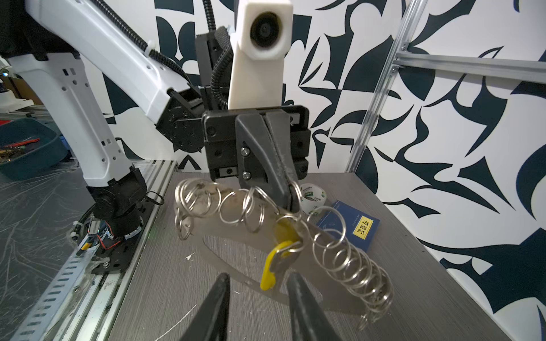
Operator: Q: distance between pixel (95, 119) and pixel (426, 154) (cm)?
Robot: Approx. 78.7 centimetres
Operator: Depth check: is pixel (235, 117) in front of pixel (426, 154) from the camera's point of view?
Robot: Yes
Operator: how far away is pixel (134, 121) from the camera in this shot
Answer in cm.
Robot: Approx. 63.5 centimetres
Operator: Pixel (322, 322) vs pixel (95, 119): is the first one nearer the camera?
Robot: Yes
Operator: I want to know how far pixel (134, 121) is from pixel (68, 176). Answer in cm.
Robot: Approx. 24.0 centimetres
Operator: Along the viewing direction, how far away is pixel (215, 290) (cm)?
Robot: Approx. 7.5 centimetres
